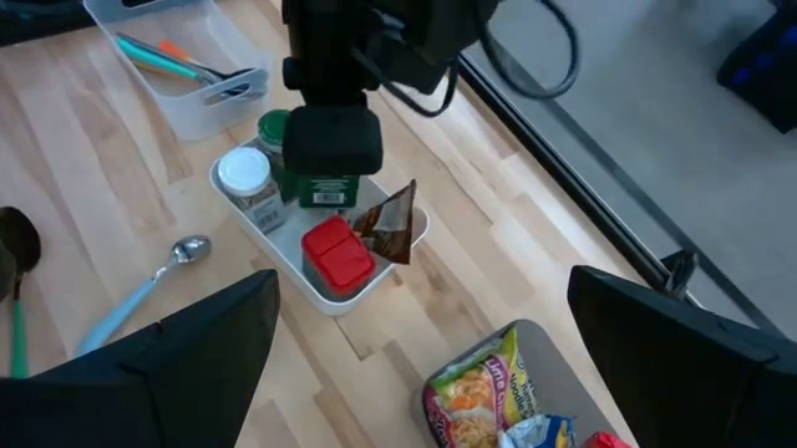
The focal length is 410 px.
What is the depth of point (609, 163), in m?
2.029
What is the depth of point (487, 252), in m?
0.495
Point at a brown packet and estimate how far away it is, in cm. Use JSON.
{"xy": [382, 224], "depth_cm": 41.8}
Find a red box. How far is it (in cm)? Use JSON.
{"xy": [339, 263], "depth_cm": 36.2}
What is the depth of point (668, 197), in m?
1.916
